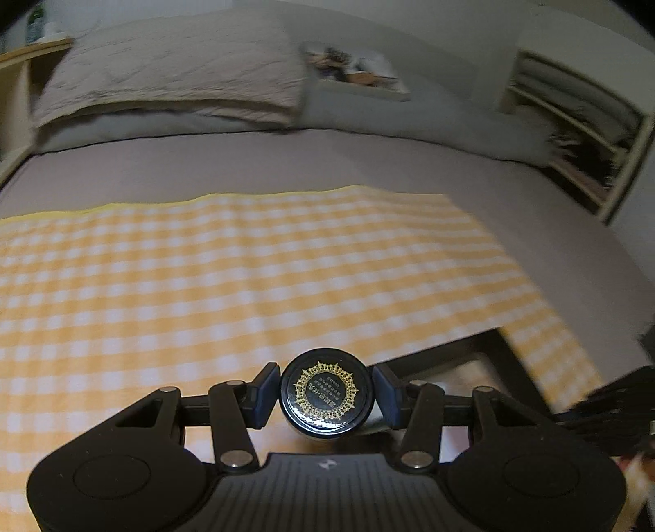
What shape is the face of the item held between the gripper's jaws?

Round

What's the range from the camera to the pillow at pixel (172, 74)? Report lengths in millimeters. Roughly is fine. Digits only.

487

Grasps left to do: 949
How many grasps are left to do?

There are 949 grasps left to do.

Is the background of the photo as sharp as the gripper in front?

No, the background looks softer and blurrier than the gripper.

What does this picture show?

A black gripper holds a small dark item with gold printing above a bed partly covered by a yellow and white checked cloth.

